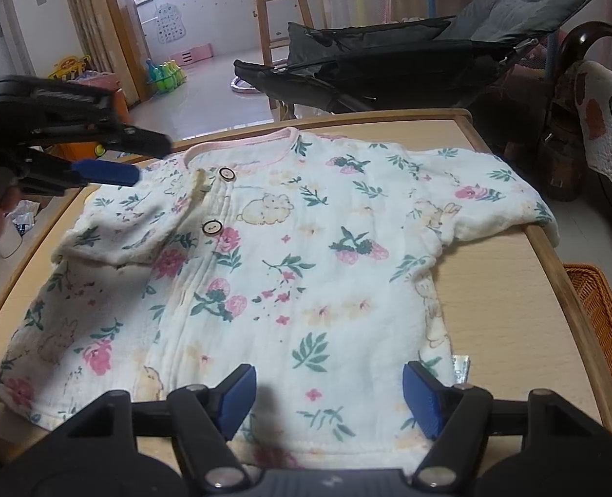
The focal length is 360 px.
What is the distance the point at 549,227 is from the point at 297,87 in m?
0.56

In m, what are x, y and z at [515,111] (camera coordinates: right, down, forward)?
(0.710, -0.498, 1.041)

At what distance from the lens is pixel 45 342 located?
0.696 ft

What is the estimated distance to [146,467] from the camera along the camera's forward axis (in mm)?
53

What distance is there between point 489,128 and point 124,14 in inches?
110.61

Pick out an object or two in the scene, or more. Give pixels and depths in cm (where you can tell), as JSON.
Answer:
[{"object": "wicker basket", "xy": [604, 348]}, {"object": "wooden table", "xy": [507, 300], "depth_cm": 18.2}, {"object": "white floral baby shirt", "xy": [312, 270], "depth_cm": 21.8}, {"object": "small wrapper", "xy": [461, 365], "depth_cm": 15.8}]

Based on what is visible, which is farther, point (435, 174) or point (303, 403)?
point (435, 174)

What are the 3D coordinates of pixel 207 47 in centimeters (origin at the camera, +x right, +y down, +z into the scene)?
(-115.9, -234.8, 363.4)

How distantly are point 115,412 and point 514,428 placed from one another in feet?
0.33

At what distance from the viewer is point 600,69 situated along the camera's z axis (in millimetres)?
666

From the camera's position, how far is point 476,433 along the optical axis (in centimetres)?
6.3

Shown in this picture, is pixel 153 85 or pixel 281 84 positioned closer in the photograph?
pixel 281 84

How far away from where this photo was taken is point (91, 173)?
20.7 cm

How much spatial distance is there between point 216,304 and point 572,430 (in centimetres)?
19.0

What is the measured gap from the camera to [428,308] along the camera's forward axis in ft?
0.59

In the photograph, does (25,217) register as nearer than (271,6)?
Yes

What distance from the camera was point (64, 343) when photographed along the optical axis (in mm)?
206

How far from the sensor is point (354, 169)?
29.5 centimetres
